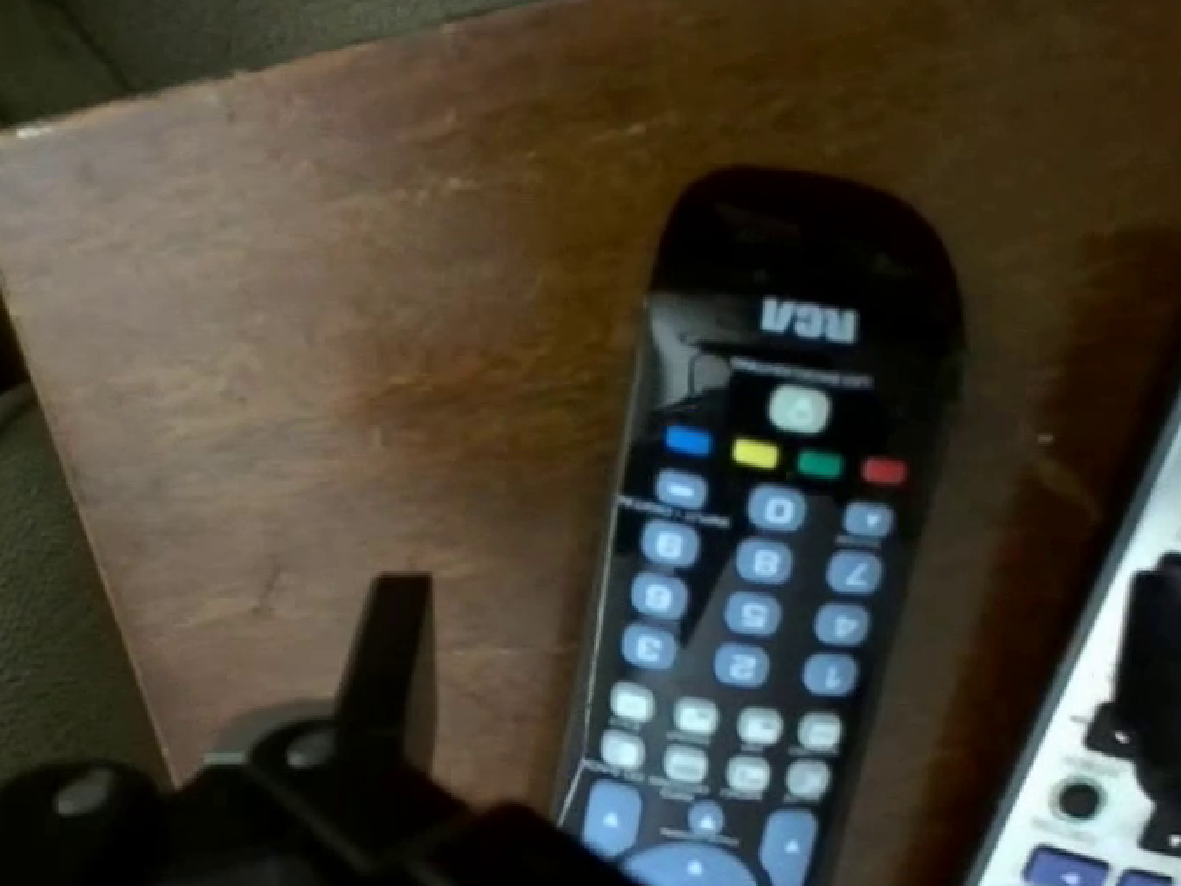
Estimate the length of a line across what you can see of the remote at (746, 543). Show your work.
True span ≈ 4.7 cm
Edge pixels: (610, 510), (905, 582)
Apparent span = sqrt((905 - 610)^2 + (582 - 510)^2) = 304 px
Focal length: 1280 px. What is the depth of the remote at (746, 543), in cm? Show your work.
Depth = focal length * true span / apparent span = 1280 * 4.7 / 304 = 19.8 cm
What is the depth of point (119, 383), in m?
0.21
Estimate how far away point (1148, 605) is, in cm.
15.2
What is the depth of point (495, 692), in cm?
23.2
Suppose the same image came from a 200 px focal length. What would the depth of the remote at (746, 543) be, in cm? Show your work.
Depth = focal length * true span / apparent span = 200 * 4.7 / 304 = 3.1 cm
